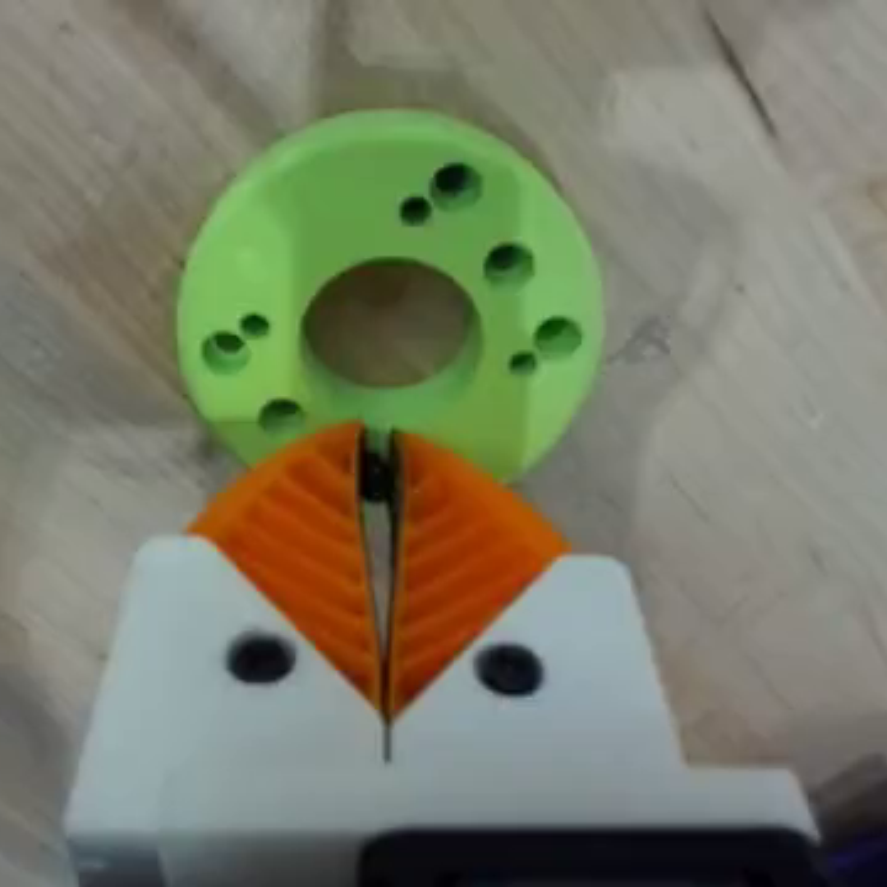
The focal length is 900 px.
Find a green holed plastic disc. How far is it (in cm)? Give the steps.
Location: (390, 183)
Opposite edges: (183, 277), (601, 304)
Size in the image = √((601 - 183)² + (304 - 277)²) = 419 px
Actual size ≈ 8.4 cm
Depth = focal length × actual size / size in the image = 900 × 8.4 / 419 = 18.0 cm
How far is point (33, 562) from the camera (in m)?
0.233
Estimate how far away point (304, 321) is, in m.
0.203
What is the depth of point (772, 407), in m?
0.217
